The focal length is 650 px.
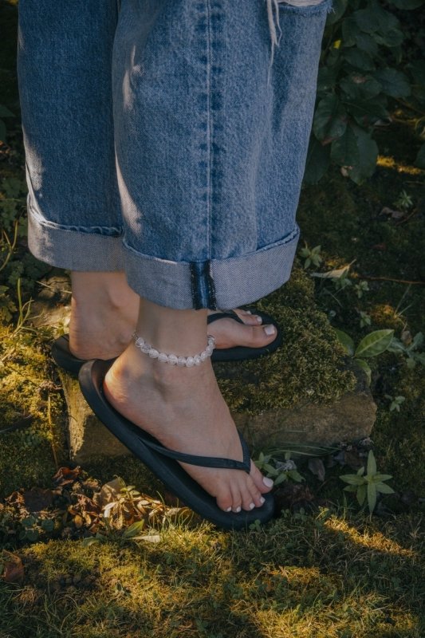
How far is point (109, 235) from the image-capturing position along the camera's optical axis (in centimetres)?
160

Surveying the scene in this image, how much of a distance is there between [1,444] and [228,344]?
2.30 feet

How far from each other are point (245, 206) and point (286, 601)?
35.8 inches

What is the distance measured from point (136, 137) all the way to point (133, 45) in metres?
0.16

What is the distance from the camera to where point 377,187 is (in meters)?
2.86

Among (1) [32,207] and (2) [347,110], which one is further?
(2) [347,110]

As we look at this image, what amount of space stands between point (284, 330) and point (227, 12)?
1.13 meters

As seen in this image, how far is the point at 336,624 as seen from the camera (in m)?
1.47

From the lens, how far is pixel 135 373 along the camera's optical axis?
5.01 ft

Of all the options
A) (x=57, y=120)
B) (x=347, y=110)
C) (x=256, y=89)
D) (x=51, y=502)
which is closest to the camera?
(x=256, y=89)

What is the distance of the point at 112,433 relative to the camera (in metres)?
1.62

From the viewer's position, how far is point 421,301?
96.0 inches

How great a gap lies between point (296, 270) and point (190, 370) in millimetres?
929

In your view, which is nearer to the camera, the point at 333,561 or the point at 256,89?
the point at 256,89

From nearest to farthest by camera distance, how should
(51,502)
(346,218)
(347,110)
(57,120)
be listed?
(57,120)
(51,502)
(347,110)
(346,218)

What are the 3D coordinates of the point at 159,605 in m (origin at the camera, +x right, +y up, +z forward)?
(-0.12, -0.66, 1.50)

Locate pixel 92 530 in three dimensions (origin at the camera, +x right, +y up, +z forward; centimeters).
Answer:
(-31, -55, 171)

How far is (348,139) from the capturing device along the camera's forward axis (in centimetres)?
221

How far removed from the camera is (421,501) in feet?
6.12

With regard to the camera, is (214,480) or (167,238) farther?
(214,480)

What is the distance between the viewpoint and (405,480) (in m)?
1.91

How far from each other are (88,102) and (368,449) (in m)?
1.26

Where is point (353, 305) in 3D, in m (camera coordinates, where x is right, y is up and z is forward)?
(0.51, 0.05, 2.39)
